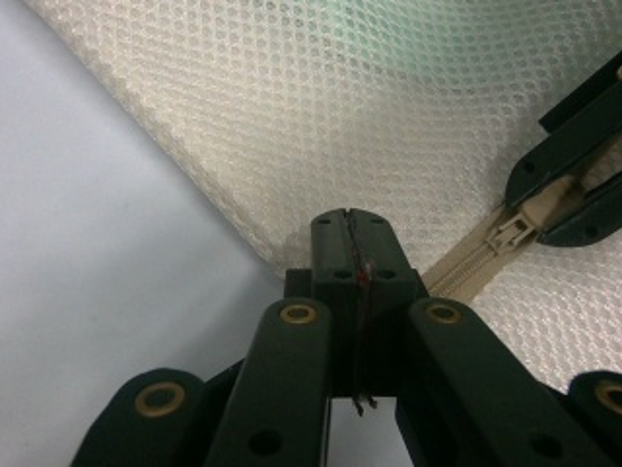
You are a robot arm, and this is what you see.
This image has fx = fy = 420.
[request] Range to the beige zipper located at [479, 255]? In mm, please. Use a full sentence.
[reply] Looking through the camera, the beige zipper located at [479, 255] is about 121 mm away.
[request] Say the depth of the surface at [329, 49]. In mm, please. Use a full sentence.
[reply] The photo places the surface at [329, 49] at a depth of 135 mm.
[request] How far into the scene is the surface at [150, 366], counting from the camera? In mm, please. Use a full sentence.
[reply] The photo places the surface at [150, 366] at a depth of 104 mm.
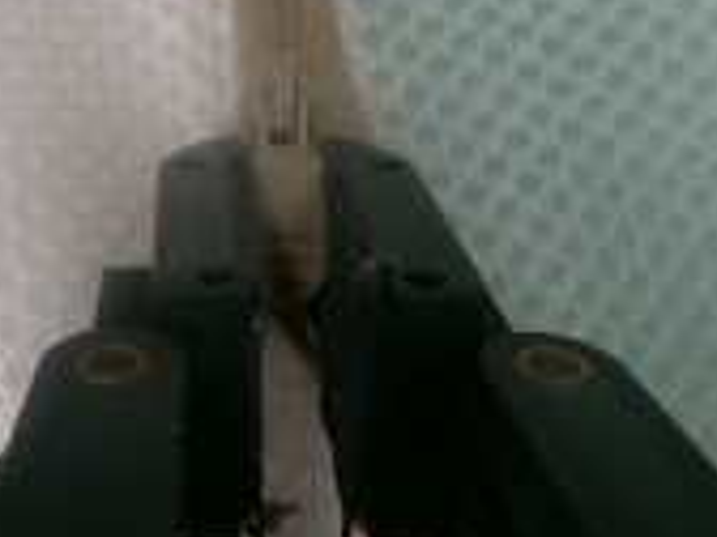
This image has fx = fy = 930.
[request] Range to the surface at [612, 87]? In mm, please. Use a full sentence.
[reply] Looking through the camera, the surface at [612, 87] is about 134 mm away.
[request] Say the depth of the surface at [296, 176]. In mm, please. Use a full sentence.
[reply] The photo places the surface at [296, 176] at a depth of 98 mm.
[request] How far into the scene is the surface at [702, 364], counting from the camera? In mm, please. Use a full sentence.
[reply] The photo places the surface at [702, 364] at a depth of 136 mm.
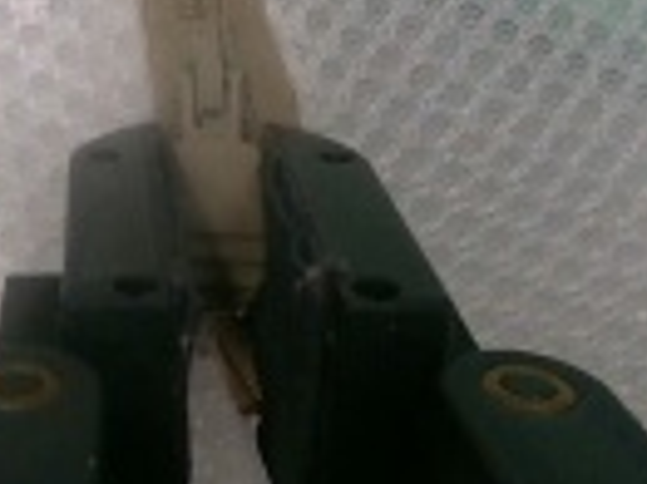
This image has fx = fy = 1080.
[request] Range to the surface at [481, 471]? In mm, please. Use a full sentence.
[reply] Looking through the camera, the surface at [481, 471] is about 68 mm away.
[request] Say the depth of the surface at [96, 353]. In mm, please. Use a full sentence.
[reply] The photo places the surface at [96, 353] at a depth of 74 mm.
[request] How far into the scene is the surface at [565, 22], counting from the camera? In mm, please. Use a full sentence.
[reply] The photo places the surface at [565, 22] at a depth of 144 mm.
